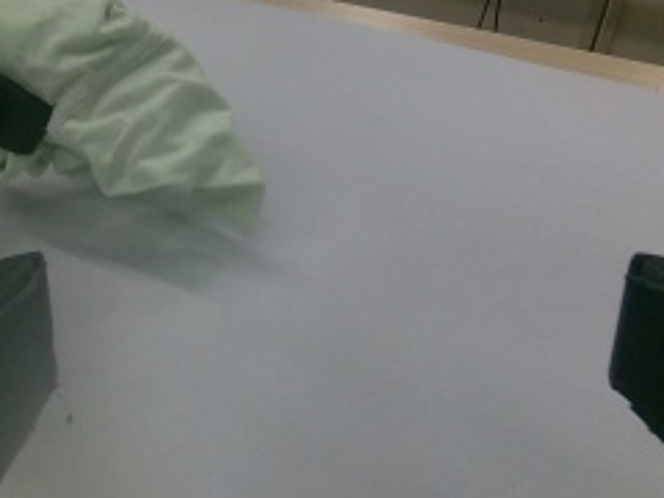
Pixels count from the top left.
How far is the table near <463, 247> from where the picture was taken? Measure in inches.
around 9.9 in
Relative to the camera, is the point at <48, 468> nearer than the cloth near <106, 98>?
yep
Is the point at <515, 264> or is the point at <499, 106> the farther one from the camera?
the point at <499, 106>
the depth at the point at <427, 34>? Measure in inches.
around 20.0 in
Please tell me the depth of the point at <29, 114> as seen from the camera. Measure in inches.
around 8.3 in
